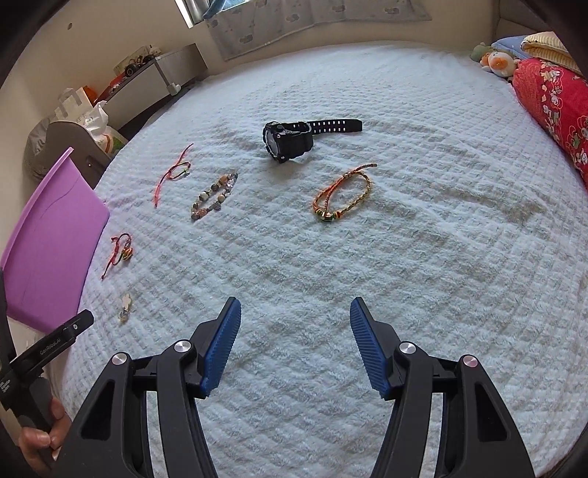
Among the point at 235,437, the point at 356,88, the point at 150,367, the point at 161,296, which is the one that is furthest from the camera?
the point at 356,88

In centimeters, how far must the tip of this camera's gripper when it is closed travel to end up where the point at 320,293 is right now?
4.7

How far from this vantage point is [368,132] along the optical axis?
270mm

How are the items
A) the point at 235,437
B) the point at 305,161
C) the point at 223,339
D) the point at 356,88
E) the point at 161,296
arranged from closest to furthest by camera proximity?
the point at 223,339 → the point at 235,437 → the point at 161,296 → the point at 305,161 → the point at 356,88

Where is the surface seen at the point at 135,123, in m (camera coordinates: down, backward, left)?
(-0.650, -0.797, 0.815)

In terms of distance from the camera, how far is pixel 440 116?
0.265 metres

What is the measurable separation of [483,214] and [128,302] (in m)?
0.408

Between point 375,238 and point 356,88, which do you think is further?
point 356,88

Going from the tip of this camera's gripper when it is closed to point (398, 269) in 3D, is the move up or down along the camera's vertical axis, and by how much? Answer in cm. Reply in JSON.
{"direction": "up", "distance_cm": 2.2}

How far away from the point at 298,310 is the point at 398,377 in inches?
4.31

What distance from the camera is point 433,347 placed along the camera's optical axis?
4.99 inches

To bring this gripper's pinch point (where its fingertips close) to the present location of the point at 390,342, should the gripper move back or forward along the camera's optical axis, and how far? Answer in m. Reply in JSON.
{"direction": "back", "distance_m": 0.048}

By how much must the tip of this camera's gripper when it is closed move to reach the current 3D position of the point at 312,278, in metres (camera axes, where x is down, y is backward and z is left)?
(-0.015, -0.051, -0.012)

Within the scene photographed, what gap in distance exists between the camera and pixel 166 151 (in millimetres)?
432

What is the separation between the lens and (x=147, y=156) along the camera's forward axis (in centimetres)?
46.6

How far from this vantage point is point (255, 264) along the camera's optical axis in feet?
0.661

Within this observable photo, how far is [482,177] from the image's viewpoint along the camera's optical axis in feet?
0.604

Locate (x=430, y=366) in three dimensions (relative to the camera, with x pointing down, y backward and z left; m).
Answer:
(0.042, -0.063, -0.049)

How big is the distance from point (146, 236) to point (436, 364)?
0.348m

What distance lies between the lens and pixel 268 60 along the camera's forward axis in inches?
30.60

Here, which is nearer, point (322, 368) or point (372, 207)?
point (322, 368)

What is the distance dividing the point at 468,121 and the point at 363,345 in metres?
0.397

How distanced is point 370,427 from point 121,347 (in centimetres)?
26.6

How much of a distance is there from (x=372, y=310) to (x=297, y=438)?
0.109 metres

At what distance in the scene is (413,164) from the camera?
219mm

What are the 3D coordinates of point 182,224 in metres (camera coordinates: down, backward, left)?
(-0.033, -0.263, 0.144)

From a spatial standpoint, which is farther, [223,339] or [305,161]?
[305,161]
